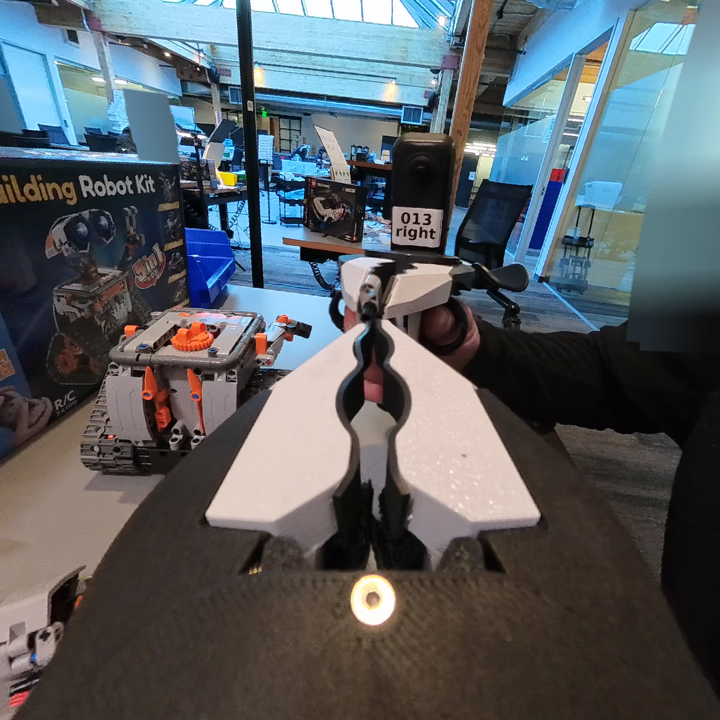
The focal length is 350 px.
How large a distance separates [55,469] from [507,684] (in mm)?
375

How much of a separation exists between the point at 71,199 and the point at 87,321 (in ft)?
0.366

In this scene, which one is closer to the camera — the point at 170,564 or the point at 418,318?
the point at 170,564

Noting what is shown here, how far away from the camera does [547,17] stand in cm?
473.4

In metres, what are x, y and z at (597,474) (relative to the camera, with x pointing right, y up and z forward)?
(1.007, -0.474, 1.406)

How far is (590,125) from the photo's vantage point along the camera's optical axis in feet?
10.620

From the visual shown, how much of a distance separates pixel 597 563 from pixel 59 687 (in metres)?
0.078

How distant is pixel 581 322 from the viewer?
119.71 inches

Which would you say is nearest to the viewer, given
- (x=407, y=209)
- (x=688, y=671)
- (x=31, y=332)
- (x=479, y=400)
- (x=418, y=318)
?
(x=688, y=671)

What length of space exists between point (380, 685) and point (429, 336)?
0.627 feet

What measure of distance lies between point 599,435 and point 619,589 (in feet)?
6.490

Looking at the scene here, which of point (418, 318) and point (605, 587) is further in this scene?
point (418, 318)

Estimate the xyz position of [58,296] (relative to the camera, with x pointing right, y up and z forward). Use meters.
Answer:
(-0.266, 0.058, 0.325)

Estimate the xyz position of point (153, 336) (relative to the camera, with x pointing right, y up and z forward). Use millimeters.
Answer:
(-155, 18, 274)

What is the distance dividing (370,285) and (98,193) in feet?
1.128

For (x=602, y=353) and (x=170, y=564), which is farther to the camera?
(x=602, y=353)

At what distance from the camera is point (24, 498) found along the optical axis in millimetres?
275

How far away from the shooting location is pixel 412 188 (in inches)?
10.15

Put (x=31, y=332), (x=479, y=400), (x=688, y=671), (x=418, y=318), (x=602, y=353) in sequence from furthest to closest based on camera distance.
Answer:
1. (x=602, y=353)
2. (x=31, y=332)
3. (x=418, y=318)
4. (x=479, y=400)
5. (x=688, y=671)

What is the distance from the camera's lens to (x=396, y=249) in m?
0.294

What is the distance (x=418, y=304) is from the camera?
6.44 inches

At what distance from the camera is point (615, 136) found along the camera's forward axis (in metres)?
3.027

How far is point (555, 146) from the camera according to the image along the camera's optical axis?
4231 mm
